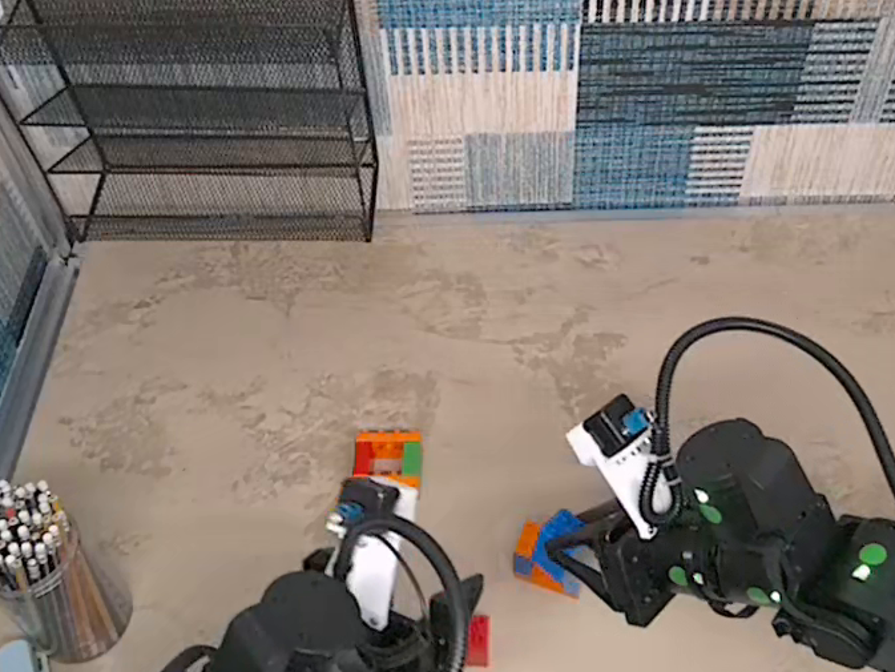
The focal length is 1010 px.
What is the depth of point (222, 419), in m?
1.06
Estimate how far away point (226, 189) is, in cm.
122.9
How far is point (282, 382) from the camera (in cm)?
108.9
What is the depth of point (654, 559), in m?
0.69
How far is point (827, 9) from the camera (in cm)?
107.3
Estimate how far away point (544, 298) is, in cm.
116.2
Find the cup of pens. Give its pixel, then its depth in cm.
(20, 542), 76.6 cm
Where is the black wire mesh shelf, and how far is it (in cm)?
(168, 89), 112.0 cm
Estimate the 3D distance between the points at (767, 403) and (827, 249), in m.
0.25
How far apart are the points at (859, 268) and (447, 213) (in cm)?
50.4
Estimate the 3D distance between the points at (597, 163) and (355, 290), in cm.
32.9
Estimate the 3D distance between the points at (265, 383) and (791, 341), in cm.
59.7
